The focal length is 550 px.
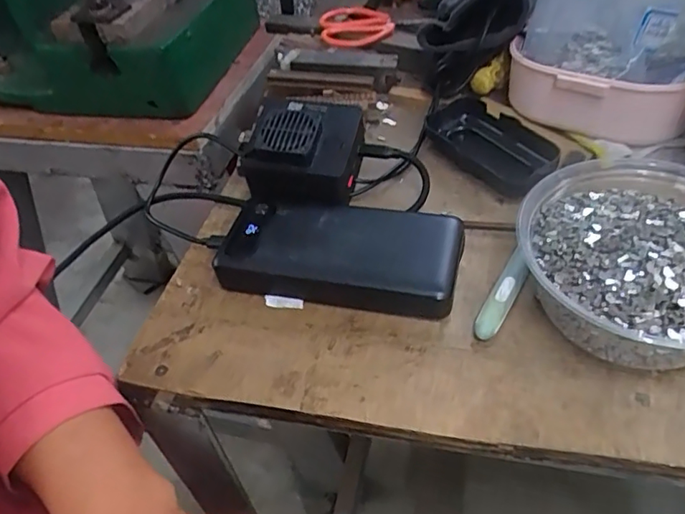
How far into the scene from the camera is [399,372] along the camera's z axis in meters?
0.32

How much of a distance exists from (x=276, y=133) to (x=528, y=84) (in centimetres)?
22.7

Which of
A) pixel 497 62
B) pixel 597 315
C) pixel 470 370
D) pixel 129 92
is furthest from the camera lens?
pixel 129 92

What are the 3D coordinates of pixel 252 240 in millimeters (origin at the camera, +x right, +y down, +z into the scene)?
(-61, -11, 374)

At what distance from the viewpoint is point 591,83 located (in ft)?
1.36

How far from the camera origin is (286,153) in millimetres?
387

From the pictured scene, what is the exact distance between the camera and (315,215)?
14.92 inches

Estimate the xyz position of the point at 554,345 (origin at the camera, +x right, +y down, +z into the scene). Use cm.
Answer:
(12.4, 5.2, 32.3)

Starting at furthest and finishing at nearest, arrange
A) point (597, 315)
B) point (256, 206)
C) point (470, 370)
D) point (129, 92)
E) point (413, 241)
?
point (129, 92) → point (256, 206) → point (413, 241) → point (470, 370) → point (597, 315)

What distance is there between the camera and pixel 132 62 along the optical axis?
0.59 metres

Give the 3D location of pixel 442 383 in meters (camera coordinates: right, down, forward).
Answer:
(0.056, 0.071, 0.311)

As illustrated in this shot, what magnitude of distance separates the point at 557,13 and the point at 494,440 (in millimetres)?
351

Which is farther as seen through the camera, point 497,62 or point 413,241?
point 497,62

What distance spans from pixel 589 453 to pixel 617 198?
146 millimetres

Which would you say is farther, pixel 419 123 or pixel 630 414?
pixel 419 123

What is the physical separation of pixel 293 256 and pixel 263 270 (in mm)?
21

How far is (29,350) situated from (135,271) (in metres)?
1.19

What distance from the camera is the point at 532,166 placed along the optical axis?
42.2 centimetres

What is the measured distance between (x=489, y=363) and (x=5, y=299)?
0.27 meters

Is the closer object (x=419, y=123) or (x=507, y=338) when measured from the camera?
(x=507, y=338)

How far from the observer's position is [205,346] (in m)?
0.35

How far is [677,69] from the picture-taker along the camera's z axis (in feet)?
1.42

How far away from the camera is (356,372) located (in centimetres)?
32.0
